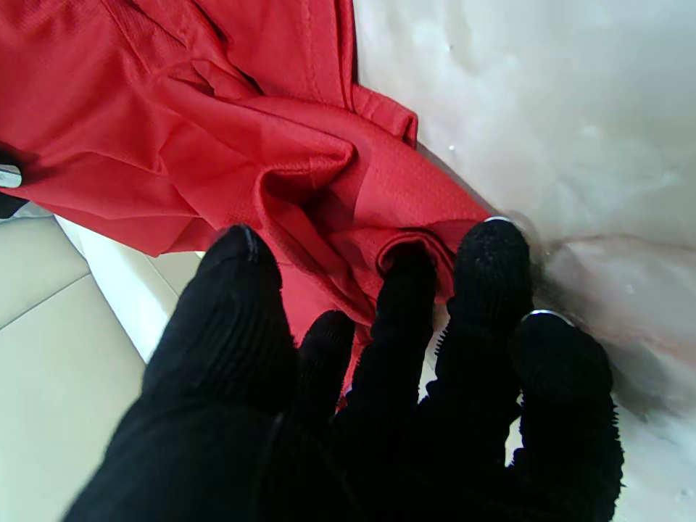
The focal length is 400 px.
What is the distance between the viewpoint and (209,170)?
0.177 metres

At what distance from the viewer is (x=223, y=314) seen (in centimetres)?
6.8

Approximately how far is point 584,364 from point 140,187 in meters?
0.216

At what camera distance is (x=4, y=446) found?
16.09 inches

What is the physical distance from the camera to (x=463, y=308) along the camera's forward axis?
109 mm

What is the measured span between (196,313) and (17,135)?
21.4cm

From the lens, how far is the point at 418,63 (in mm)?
113

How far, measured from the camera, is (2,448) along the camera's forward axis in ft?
1.337

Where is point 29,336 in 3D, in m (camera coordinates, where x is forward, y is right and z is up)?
(0.494, -0.424, -0.100)

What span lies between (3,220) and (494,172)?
0.767 meters

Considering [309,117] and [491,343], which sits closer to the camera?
[491,343]

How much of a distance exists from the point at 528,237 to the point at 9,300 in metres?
0.665

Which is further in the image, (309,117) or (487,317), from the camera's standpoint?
(309,117)

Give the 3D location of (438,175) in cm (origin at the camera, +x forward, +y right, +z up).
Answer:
(12.3, 2.7, 2.6)

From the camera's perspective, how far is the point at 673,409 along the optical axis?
98 mm

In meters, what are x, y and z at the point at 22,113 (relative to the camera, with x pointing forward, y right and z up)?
(0.192, -0.168, 0.076)

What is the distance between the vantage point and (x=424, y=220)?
128mm

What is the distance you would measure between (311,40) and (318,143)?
0.033 metres

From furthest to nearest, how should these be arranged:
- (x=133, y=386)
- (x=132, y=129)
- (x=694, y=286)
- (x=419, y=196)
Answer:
(x=133, y=386), (x=132, y=129), (x=419, y=196), (x=694, y=286)

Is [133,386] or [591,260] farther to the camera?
[133,386]

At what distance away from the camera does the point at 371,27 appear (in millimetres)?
121

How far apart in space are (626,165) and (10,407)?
605 millimetres

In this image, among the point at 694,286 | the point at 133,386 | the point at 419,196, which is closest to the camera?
the point at 694,286
